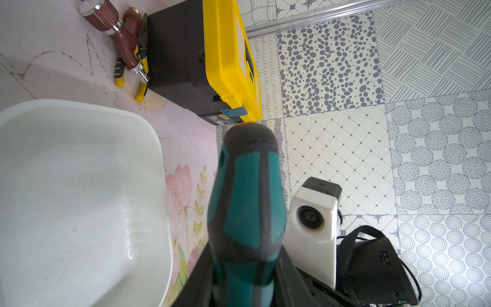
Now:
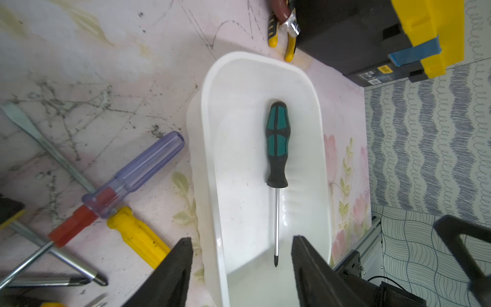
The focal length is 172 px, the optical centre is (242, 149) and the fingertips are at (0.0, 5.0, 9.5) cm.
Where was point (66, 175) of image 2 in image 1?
out of view
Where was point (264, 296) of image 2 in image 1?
out of view
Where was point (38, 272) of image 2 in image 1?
out of view
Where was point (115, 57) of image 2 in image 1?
out of view
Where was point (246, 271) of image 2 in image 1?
out of view
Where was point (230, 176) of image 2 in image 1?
[43, 226]
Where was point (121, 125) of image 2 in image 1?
out of view
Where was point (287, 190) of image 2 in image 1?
[131, 223]
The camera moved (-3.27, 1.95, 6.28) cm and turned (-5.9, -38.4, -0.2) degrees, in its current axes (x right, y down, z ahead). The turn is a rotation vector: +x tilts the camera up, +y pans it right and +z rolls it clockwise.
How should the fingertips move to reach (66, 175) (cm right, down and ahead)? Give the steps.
Match in image 1: out of view, so can't triangulate
Estimated depth: about 12.6 cm
Right of the camera = (x - centre x) * depth / focal length = (66 - 242) * 12.6 / 172 = -12.9 cm
Down from the camera = (y - centre y) * depth / focal length = (175 - 149) * 12.6 / 172 = 1.9 cm
From the fingertips = (right, down, depth) - fingertips = (-12.9, 1.9, 12.6) - (0.0, 5.0, 9.5) = (-12.9, -3.1, 3.1) cm
Between the fingers? no
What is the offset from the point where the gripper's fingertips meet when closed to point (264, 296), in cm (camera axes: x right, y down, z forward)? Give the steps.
Match in image 1: out of view, so can't triangulate
Estimated depth: about 19.6 cm
Right of the camera: about 2.5 cm
Down from the camera: about 15.7 cm
From the fingertips = (right, down, depth) - fingertips = (2.5, 15.7, 19.6) - (0.0, 5.0, 9.5) = (2.5, 10.7, 10.1) cm
Between the fingers? no
